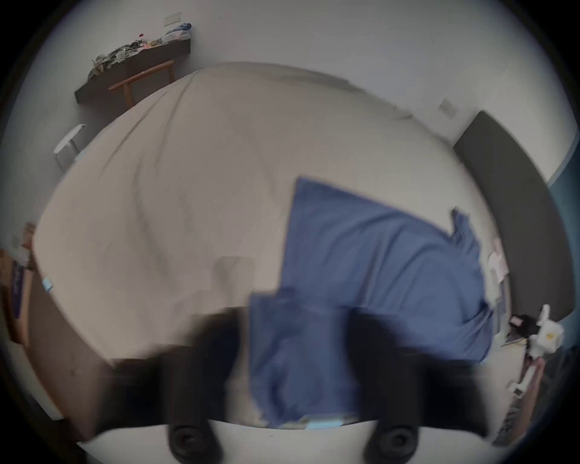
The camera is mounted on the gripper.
what is the distance from camera to the spot at 387,266 minus the distance to the spot at 172,219
In cm, please. Leave out the unit. -> 7.1
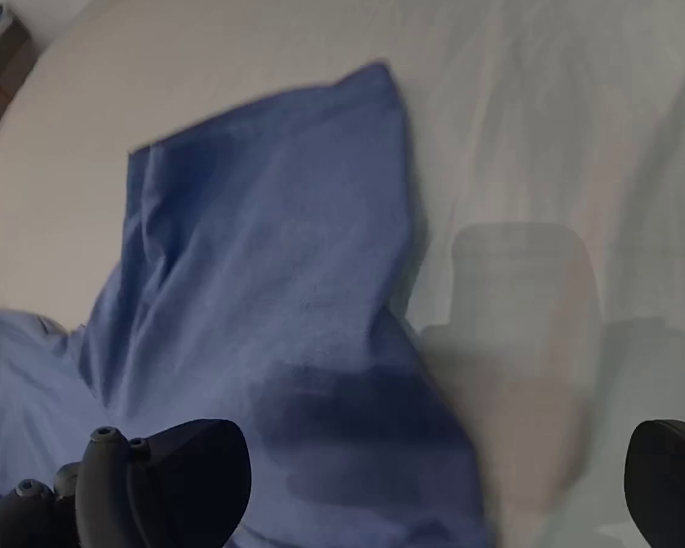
what is the distance from camera to the spot at 304,138 minus the distance to the spot at 337,540
In cm, please. Leave out the unit. -> 5.6
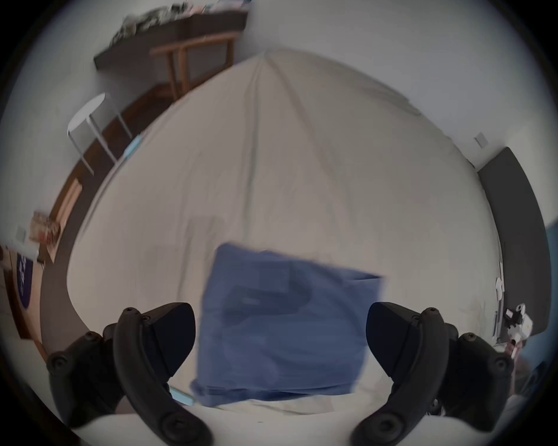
what is the distance from camera to the spot at 408,162 minus the distance to the spot at 368,184
In cm, please. Leave out the unit. -> 10.3
